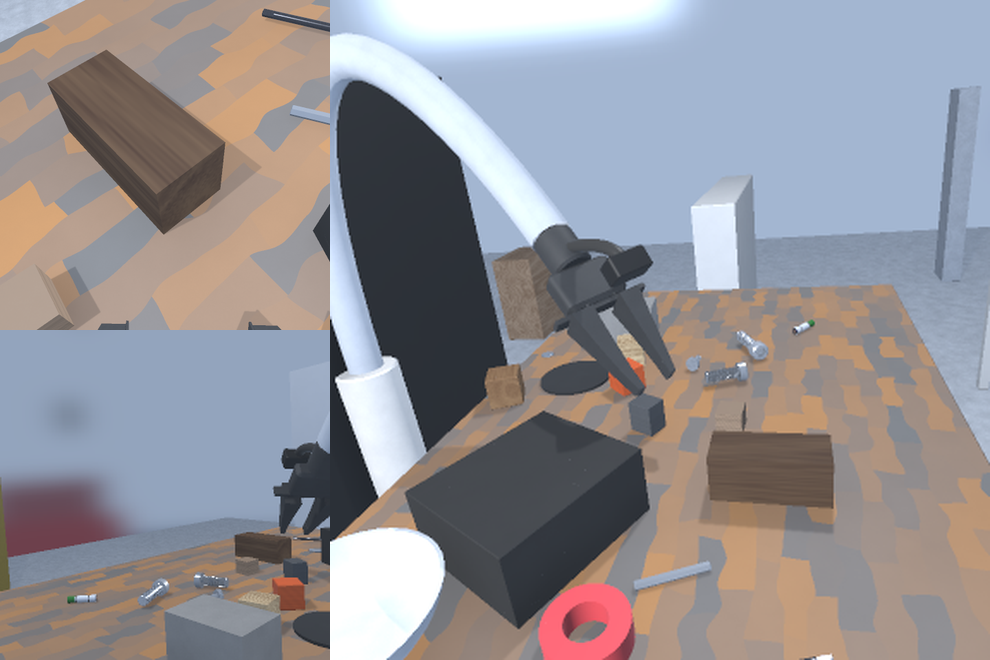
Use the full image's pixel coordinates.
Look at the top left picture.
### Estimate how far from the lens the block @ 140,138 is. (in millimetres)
186

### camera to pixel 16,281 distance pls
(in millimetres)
167

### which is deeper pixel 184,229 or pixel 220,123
pixel 220,123

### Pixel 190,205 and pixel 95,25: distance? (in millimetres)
215

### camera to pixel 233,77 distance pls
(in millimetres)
274

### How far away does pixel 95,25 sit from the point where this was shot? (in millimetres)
329

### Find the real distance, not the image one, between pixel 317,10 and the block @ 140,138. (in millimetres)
230

